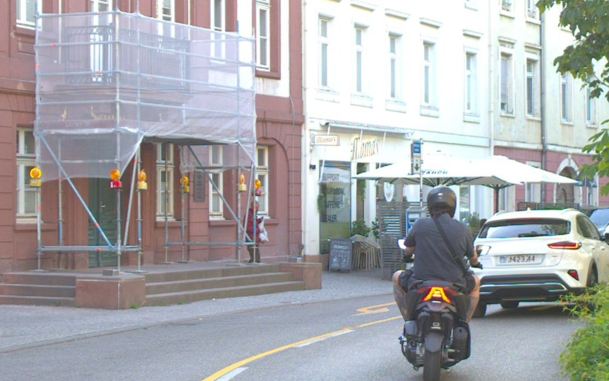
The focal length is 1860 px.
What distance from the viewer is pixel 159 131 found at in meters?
32.5

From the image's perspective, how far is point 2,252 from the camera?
102 feet

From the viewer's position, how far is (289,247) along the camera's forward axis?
140 feet

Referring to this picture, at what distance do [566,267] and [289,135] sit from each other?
18.2 meters

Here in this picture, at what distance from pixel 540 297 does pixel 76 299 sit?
883 centimetres

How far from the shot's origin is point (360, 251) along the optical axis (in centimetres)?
4518

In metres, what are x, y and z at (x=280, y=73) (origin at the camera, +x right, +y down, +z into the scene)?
(-0.55, -2.64, 42.34)

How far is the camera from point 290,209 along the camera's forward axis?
4313 cm

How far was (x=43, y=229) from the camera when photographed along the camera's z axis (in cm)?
3239

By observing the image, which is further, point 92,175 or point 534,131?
point 534,131

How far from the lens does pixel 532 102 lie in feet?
198

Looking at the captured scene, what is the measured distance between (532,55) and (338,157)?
1662 centimetres

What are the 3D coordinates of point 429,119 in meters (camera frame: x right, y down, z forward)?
(3.46, -1.96, 51.64)

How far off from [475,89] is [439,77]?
304 cm

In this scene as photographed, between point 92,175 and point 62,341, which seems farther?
point 92,175

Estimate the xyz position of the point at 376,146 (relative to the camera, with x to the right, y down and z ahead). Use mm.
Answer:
(1849, -1122, 47685)

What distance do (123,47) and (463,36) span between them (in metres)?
23.8

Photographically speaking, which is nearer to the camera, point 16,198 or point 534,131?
point 16,198

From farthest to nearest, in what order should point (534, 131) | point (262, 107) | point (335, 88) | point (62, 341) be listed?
point (534, 131), point (335, 88), point (262, 107), point (62, 341)

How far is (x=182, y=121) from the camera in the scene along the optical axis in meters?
36.0

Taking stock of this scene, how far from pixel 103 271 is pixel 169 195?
3.38 meters

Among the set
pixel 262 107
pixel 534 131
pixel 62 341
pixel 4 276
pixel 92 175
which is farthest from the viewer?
pixel 534 131

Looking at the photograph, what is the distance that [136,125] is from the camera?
31765 millimetres
